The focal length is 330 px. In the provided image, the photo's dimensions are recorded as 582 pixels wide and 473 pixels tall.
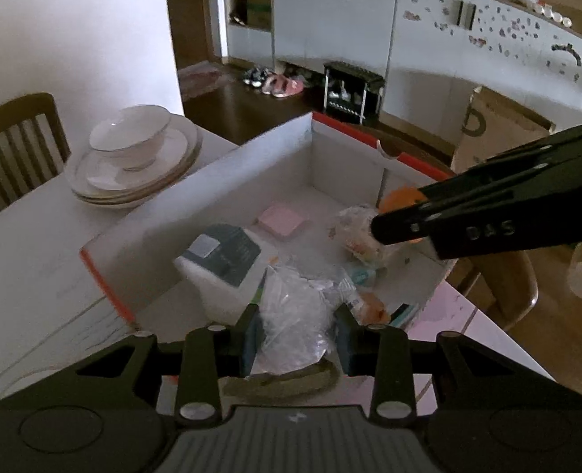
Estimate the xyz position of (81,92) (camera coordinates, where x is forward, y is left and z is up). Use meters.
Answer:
(0.912, 0.723, 0.491)

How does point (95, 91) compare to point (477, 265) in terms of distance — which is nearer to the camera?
point (477, 265)

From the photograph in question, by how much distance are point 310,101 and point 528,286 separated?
2182 millimetres

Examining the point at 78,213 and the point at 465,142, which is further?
the point at 465,142

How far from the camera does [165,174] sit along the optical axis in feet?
1.259

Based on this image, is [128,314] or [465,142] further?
[465,142]

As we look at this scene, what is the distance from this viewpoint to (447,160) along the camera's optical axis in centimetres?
171.8

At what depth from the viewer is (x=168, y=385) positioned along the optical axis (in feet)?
0.861

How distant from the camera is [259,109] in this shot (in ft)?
7.133

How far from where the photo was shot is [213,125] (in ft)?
6.647

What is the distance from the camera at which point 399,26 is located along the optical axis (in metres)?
1.533

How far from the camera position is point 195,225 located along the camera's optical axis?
314mm

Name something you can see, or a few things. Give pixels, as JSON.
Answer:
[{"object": "crumpled clear plastic bag", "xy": [295, 314]}]

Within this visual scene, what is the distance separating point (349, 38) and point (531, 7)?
1.146 meters

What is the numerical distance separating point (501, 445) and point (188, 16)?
3204mm

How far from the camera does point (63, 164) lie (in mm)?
924

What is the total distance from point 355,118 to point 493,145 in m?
0.894

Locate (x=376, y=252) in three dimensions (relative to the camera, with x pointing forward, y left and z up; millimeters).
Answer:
(316, -83, -16)
